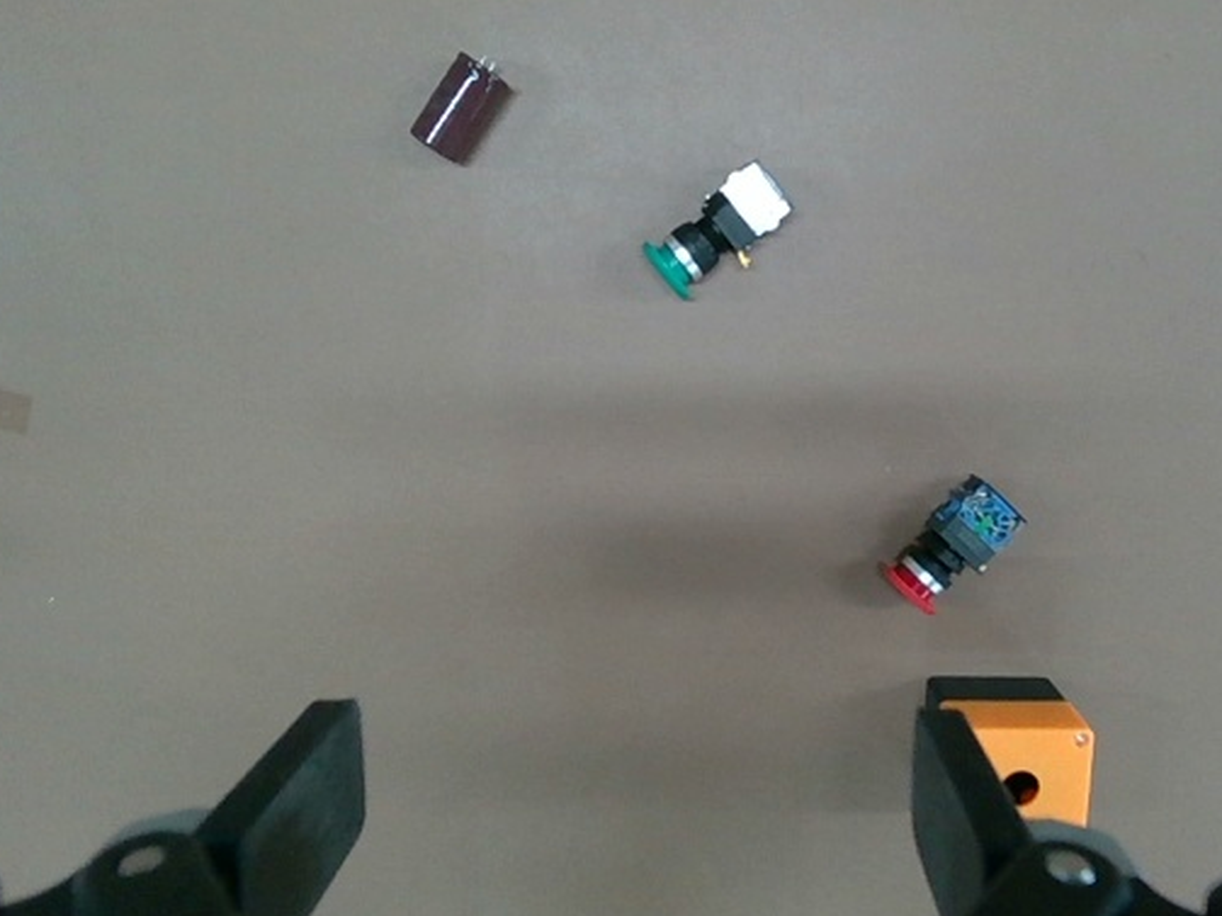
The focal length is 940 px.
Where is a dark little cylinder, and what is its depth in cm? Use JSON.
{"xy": [472, 95], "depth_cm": 48.9}
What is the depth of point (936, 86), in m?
0.512
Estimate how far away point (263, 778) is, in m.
0.124
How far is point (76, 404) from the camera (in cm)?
53.7
